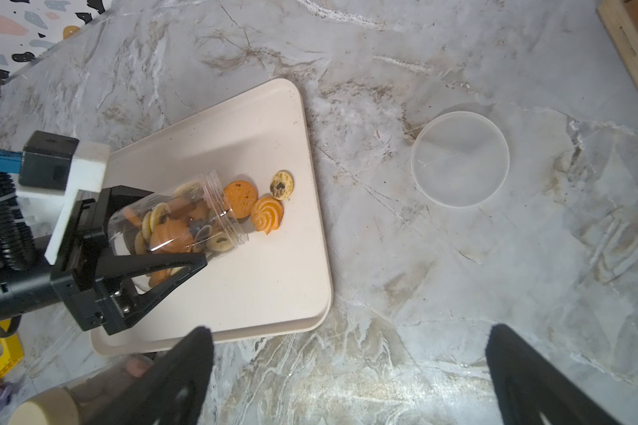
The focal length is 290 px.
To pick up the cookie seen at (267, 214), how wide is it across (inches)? Approximately 1.4 inches.
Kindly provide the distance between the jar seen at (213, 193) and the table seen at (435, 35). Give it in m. Approximately 0.271 metres.
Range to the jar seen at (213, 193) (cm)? Approximately 28.1 centimetres.
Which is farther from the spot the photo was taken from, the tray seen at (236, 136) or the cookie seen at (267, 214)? The tray.
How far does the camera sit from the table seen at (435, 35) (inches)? Approximately 11.7 inches.
